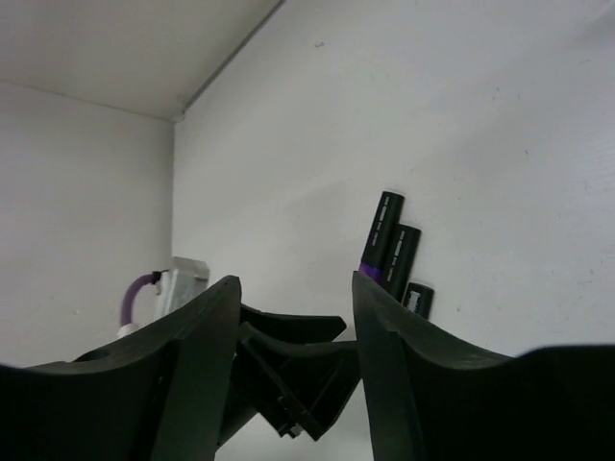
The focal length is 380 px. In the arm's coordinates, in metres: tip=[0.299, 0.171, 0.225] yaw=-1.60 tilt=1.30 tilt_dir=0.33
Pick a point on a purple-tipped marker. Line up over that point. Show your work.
Purple-tipped marker: pixel (391, 202)
Spot straight below the gripper: (524, 301)
Offset right in the image ≈ -0.097 m
Offset up in the image ≈ 0.097 m
Image right, in the arm's axes = (cos(yaw), sin(yaw)) = (cos(-1.60), sin(-1.60)) = (-0.029, -1.000)
Image up, in the arm's axes = (-sin(yaw), cos(yaw)) = (1.000, -0.029)
Move = offset right × image right + offset up × image up = -0.097 × (-0.029, -1.000) + 0.097 × (1.000, -0.029) = (0.100, 0.094) m
New position = tip + move = (0.299, 0.171) + (0.100, 0.094) = (0.399, 0.265) m
Length of the move = √(0.100² + 0.094²) = 0.137 m
Lined up already (within 0.02 m)? 0.137 ≥ 0.02, so no
